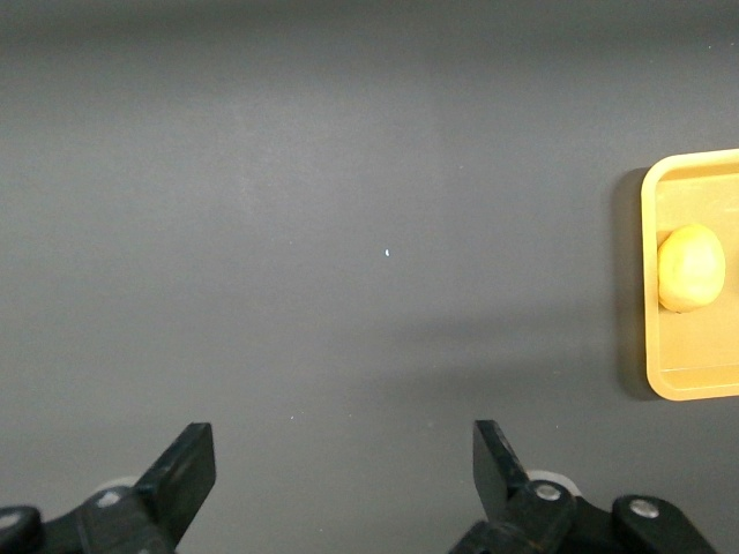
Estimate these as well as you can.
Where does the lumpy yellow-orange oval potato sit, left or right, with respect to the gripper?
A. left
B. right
B

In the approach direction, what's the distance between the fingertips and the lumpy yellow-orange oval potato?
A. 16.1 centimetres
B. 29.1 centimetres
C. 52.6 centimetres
B

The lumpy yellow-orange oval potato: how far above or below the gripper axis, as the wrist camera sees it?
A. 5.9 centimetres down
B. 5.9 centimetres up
B

